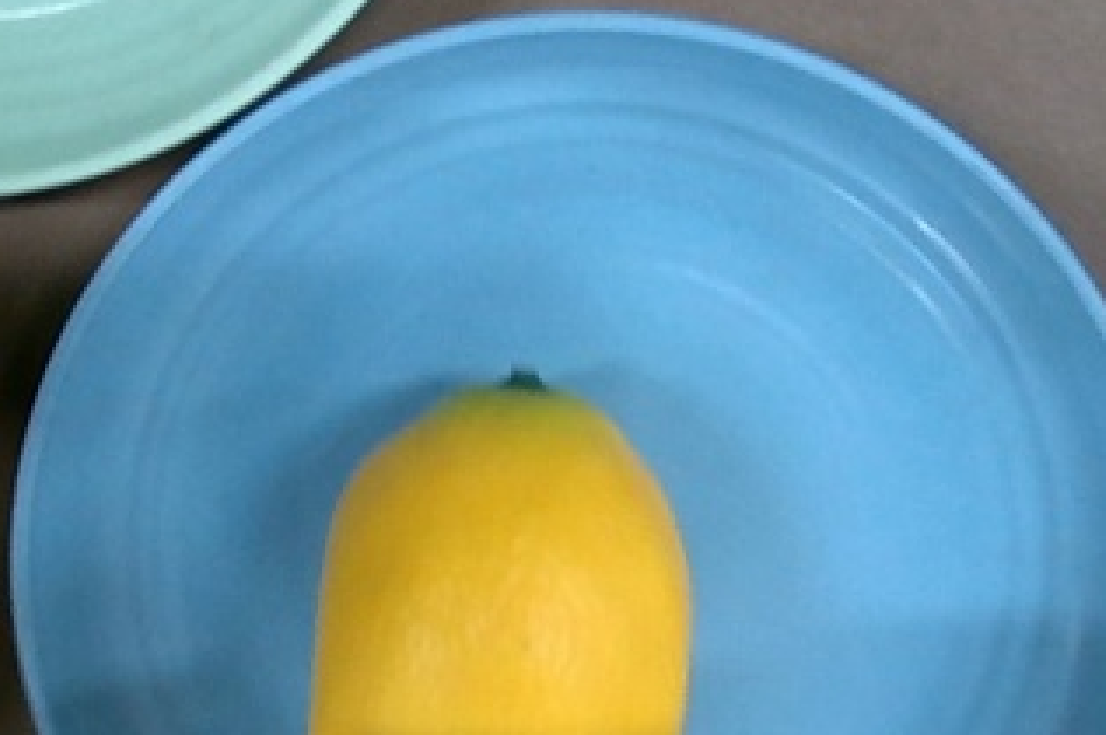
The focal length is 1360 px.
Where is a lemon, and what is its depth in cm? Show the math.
Position in the image: (498, 698)
Endpoints: (320, 633), (686, 665)
Size in pixels = sqrt((686 - 320)^2 + (665 - 633)^2) = 367 px
True size: about 5.5 cm
Depth = focal length * true size / size in pixels = 1360 * 5.5 / 367 = 20.4 cm
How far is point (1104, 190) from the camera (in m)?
0.234
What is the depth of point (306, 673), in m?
0.252
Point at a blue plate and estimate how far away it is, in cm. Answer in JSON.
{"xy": [873, 379], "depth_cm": 23.1}
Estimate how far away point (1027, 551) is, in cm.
23.3
